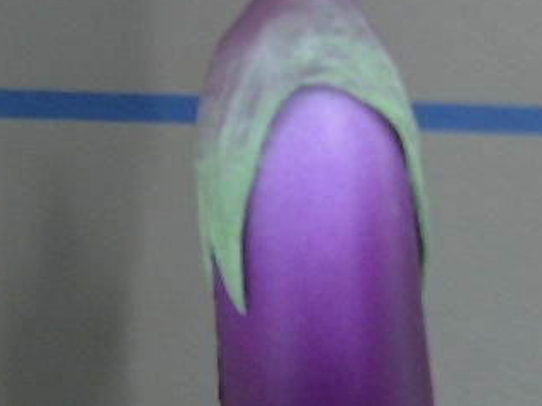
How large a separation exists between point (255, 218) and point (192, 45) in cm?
15.6

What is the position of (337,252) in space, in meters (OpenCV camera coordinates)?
(0.009, 0.007, 0.113)

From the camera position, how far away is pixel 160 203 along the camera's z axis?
26.8cm

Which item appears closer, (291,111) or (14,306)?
(291,111)

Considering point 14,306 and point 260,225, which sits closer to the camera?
point 260,225

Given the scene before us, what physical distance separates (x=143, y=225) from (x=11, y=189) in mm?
45

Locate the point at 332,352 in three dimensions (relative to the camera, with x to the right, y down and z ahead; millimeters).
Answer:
(9, 21, 112)

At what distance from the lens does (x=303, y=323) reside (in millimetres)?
112

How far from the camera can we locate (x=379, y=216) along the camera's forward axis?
11.7cm

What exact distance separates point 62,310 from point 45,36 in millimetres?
93

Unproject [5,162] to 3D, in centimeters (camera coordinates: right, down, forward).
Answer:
(-8.8, -1.4, 26.3)

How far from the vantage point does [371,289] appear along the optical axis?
0.11 metres

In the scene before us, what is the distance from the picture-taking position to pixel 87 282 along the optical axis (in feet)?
0.89

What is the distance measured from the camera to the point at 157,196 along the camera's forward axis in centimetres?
26.7

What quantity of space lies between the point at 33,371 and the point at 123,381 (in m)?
0.03

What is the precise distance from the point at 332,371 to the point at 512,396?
19.4 centimetres

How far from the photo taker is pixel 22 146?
0.26 meters

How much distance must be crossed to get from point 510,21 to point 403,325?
0.571ft

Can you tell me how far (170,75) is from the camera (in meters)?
0.26

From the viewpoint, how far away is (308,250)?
0.370ft

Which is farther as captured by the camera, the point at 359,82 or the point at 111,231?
the point at 111,231
